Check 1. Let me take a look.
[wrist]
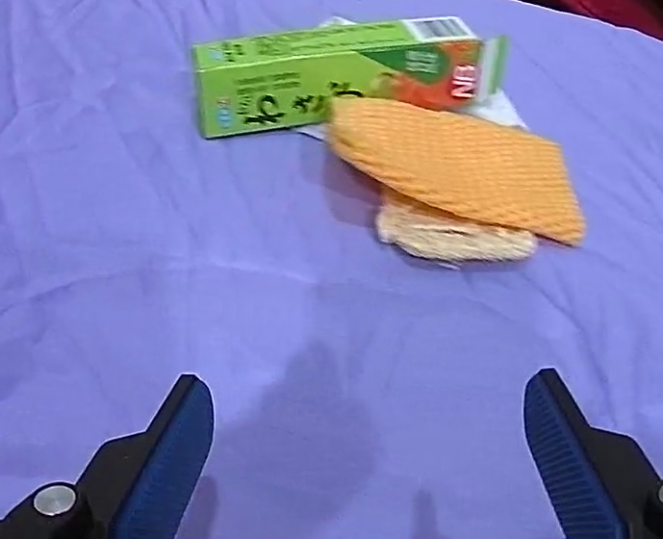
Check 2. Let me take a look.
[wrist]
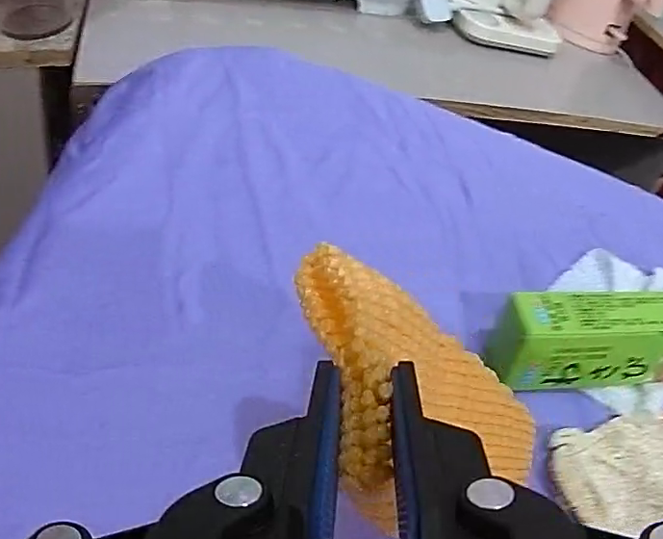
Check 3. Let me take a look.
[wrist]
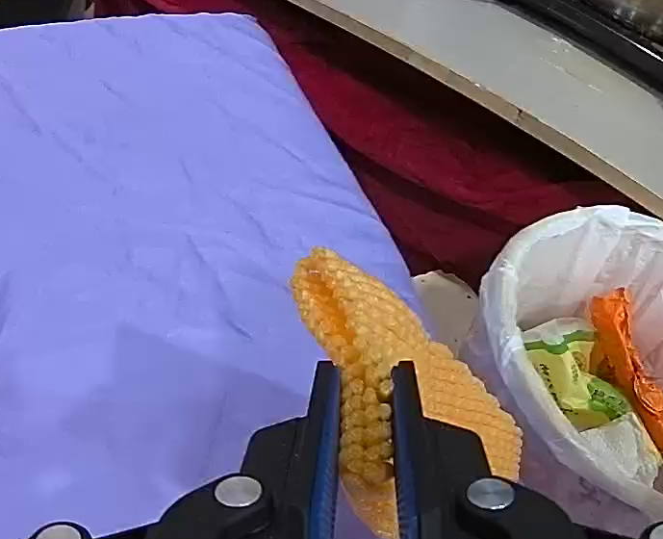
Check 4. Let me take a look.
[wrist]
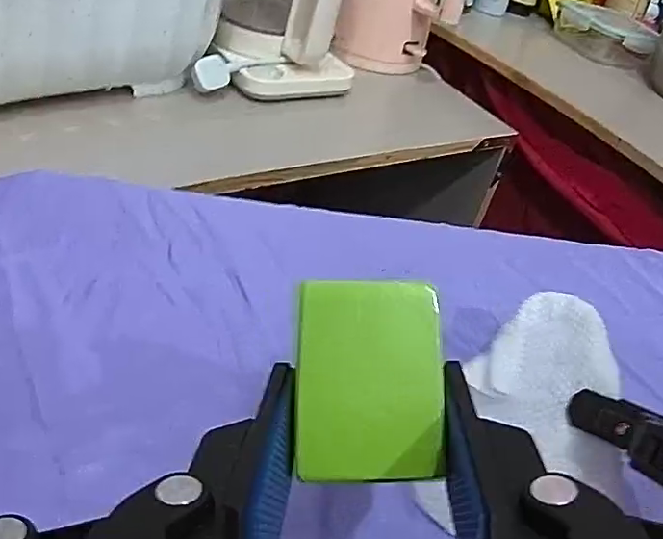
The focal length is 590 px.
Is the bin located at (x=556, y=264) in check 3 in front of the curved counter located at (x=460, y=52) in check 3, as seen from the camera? Yes
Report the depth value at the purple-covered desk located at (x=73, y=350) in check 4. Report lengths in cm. 28.2
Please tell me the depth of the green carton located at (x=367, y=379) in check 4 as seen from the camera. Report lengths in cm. 10.6
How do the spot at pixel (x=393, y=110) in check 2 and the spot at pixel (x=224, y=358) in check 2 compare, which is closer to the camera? spot at pixel (x=224, y=358) in check 2
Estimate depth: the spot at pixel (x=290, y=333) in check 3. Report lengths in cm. 32.2
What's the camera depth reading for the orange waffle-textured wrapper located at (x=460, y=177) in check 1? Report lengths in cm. 26.3
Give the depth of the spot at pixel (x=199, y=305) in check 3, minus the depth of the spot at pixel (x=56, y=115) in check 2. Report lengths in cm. -13.4
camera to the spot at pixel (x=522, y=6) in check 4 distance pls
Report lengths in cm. 92.0
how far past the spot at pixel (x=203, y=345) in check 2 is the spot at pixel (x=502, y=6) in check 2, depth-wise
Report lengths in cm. 35.8
